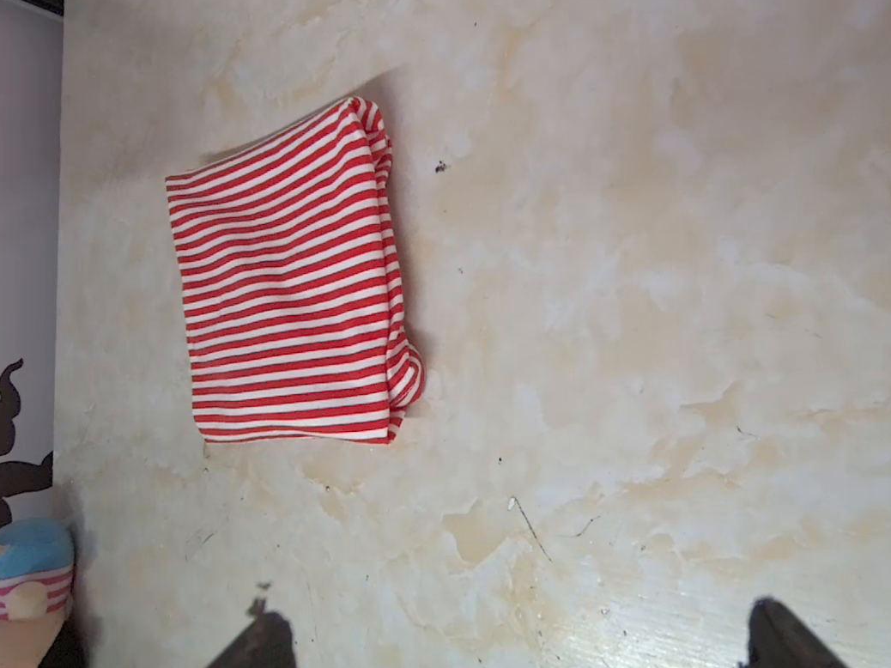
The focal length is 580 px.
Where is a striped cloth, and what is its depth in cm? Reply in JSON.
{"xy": [304, 356], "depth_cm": 36.6}
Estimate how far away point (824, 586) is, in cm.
22.3
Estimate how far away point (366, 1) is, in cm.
37.8
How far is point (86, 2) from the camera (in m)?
0.611
